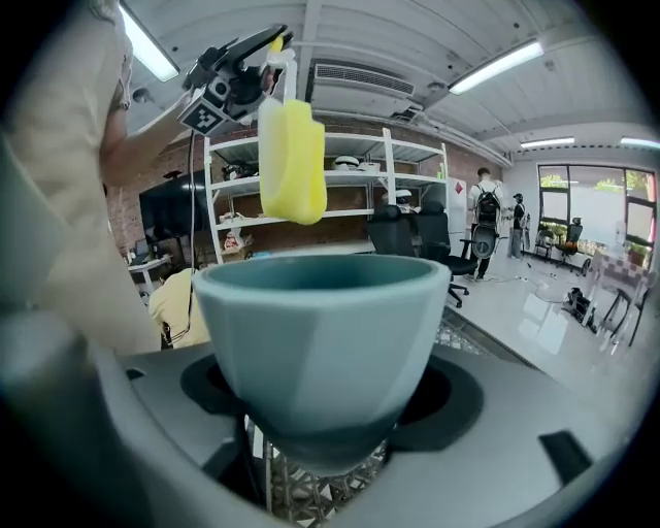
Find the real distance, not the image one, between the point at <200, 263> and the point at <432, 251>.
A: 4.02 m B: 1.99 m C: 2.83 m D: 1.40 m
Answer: C: 2.83 m
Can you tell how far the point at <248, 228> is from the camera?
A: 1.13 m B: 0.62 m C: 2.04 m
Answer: C: 2.04 m
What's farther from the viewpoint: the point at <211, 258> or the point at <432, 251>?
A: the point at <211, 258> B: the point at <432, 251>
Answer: A: the point at <211, 258>
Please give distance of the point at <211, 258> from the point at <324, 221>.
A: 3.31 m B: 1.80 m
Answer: B: 1.80 m
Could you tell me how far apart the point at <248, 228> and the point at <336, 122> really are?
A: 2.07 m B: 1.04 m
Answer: A: 2.07 m
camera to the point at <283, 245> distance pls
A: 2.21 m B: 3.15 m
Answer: A: 2.21 m
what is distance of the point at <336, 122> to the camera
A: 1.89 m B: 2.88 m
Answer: A: 1.89 m
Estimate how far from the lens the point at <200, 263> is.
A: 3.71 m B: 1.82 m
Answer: B: 1.82 m
